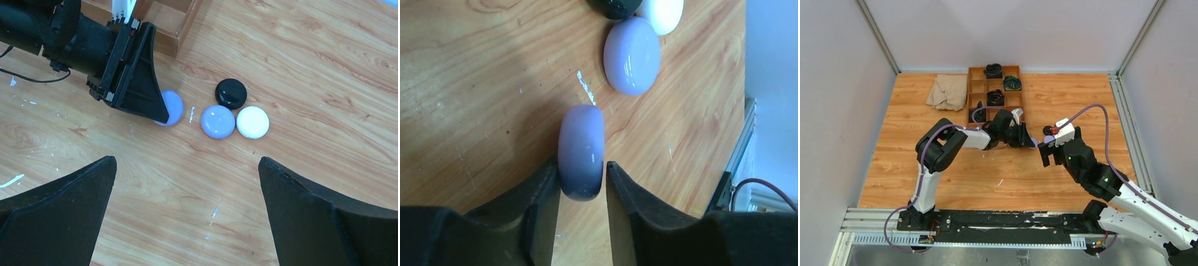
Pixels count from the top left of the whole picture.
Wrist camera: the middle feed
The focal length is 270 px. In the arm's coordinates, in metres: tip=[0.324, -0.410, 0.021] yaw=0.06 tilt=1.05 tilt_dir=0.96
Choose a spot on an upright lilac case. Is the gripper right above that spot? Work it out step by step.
Upright lilac case: pixel (581, 144)
Where the gripper would land: (564, 160)
Error right in the image ~ -0.021 m (measured parallel to the ground, though from here the point appears right of the landing spot)
Error up in the image ~ 0.016 m
Image right, in the arm's axes = (cos(yaw), sin(yaw)) = (cos(0.06), sin(0.06)) = (0.998, 0.060)
Image up, in the arm's axes = (-sin(yaw), cos(yaw)) = (-0.060, 0.998)
Move = error right * image right + error up * image up = -0.021 * (0.998, 0.060) + 0.016 * (-0.060, 0.998) = (-0.022, 0.015) m
Goal = tip + move = (0.324, -0.410) + (-0.022, 0.015) = (0.302, -0.395) m
Length of the move = sqrt((-0.022)**2 + 0.015**2) = 0.027 m
Lined up (within 0.02 m)? 0.027 >= 0.02, so no
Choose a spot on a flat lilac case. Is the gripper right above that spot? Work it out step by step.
Flat lilac case: pixel (631, 56)
Where the gripper would land: (564, 160)
Error right in the image ~ 0.034 m
Error up in the image ~ 0.061 m
Image right, in the arm's axes = (cos(yaw), sin(yaw)) = (cos(0.06), sin(0.06)) = (0.998, 0.060)
Image up, in the arm's axes = (-sin(yaw), cos(yaw)) = (-0.060, 0.998)
Move = error right * image right + error up * image up = 0.034 * (0.998, 0.060) + 0.061 * (-0.060, 0.998) = (0.030, 0.063) m
Goal = tip + move = (0.324, -0.410) + (0.030, 0.063) = (0.354, -0.347) m
Length of the move = sqrt(0.030**2 + 0.063**2) = 0.070 m
Lined up (within 0.02 m)? 0.070 >= 0.02, so no
